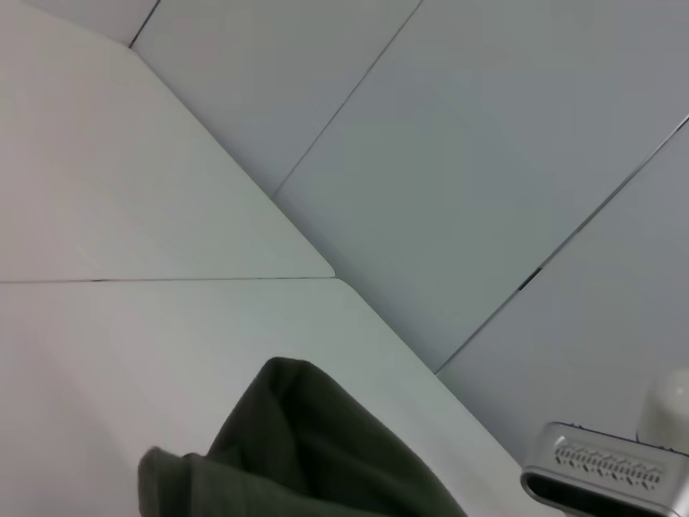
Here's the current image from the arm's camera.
> Tell me if point (43, 58) is nearer to the camera than 200 cm. True or false?
True
> Tell me if point (429, 79) is nearer to the camera than 46 cm. True or false?
False
> Tell me if point (122, 226) is nearer to the camera than 30 cm. True or false?
False
